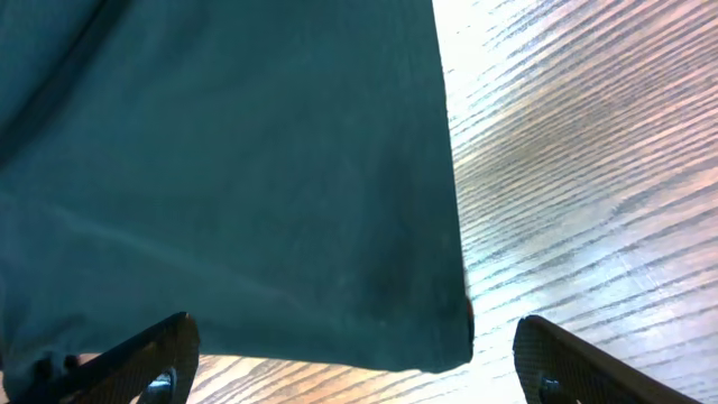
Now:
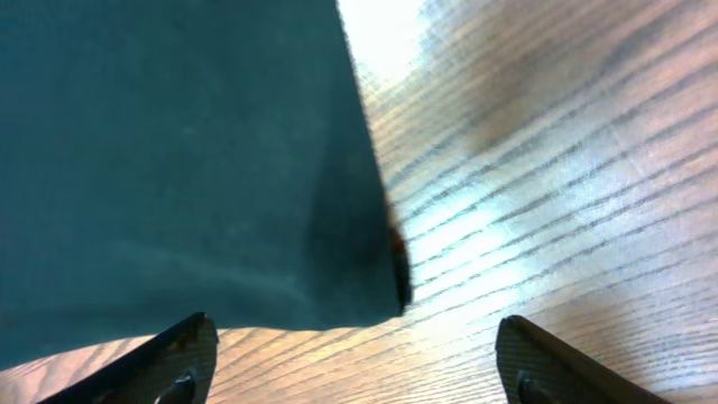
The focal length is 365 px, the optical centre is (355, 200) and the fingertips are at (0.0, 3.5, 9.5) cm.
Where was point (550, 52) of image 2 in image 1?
[575, 202]
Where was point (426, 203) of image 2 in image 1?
[483, 292]
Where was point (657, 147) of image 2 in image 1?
[652, 270]
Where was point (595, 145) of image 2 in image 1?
[608, 264]
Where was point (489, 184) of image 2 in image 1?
[530, 283]
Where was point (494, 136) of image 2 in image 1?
[535, 250]
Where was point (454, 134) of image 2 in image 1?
[507, 246]
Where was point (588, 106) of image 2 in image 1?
[602, 238]
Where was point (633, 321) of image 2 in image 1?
out of view
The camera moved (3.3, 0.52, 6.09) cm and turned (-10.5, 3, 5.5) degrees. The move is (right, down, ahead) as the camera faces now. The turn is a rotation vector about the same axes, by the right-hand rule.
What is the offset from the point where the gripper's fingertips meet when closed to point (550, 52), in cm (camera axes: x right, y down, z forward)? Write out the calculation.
Match in image 1: (575, 202)
Lens distortion: small
Without the rotation = (575, 202) rotated by (10.5, -3, -5.5) degrees = (550, 115)
Parallax in y = 115 - 52 = 63 px
Pixels from centre = 115 - 200 = -85 px
Depth = (focal length * move down - pixels from centre * move ahead) / parallax = (365 * 0.52 - (-85) * 6.09) / 63 = (189.8 - (-517.65)) / 63 = 707.45 / 63 = 11.2 cm
Right of the camera = (x - centre x) * depth / focal length = (550 - 355) * 11.2 / 365 = 6.0 cm
Down from the camera = (y - centre y) * depth / focal length = (52 - 200) * 11.2 / 365 = -4.5 cm
From the fingertips = (right, down, depth) - fingertips = (6.0, -4.5, 11.2) - (0.0, 3.5, 9.5) = (6.0, -8.0, 1.7) cm
Between the fingers? no
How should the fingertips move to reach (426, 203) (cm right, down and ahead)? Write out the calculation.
Match in image 1: (483, 292)
Lens distortion: small
Without the rotation = (483, 292) rotated by (10.5, -3, -5.5) degrees = (464, 211)
Parallax in x = 464 - 426 = 38 px
Pixels from centre = 464 - 355 = 109 px
Depth = (focal length * move right - pixels from centre * move ahead) / parallax = (365 * 3.3 - 109 * 6.09) / 38 = (1204.5 - 663.81) / 38 = 540.69 / 38 = 14.2 cm
Right of the camera = (x - centre x) * depth / focal length = (426 - 355) * 14.2 / 365 = 2.8 cm
Down from the camera = (y - centre y) * depth / focal length = (203 - 200) * 14.2 / 365 = 0.1 cm
From the fingertips = (right, down, depth) - fingertips = (2.8, 0.1, 14.2) - (0.0, 3.5, 9.5) = (2.8, -3.4, 4.7) cm
Between the fingers? no
